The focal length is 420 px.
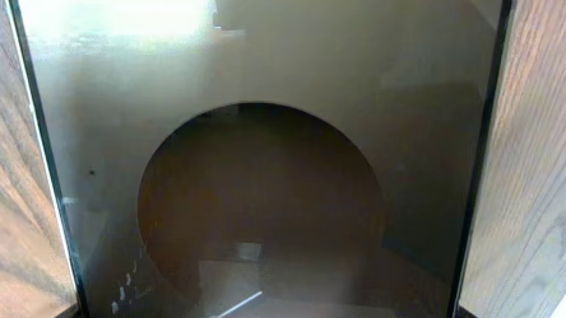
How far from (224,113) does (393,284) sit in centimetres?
4.9

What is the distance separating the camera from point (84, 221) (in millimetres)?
82

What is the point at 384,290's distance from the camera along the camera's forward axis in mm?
86

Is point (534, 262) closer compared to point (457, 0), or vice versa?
point (457, 0)

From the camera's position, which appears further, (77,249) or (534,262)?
(534,262)

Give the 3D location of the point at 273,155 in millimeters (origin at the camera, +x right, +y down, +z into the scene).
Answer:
(-2, -1, 79)

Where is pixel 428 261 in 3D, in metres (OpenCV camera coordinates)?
(0.030, 0.021, 0.085)

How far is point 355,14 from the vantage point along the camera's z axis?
2.75 inches

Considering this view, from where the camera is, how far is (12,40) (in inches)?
6.38

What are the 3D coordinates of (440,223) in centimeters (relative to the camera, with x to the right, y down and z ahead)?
(3.1, 1.3, 8.2)

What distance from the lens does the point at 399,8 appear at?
0.07 metres

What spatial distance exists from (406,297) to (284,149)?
1.62 inches

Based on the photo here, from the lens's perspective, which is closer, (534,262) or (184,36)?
(184,36)

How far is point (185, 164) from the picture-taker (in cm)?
7.9

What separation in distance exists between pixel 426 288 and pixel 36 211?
0.664 ft

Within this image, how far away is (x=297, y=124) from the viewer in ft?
0.25

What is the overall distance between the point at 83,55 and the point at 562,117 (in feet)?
1.18

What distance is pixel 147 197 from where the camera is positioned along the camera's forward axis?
0.265 ft

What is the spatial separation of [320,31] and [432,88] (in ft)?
0.07

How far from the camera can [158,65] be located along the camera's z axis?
72mm
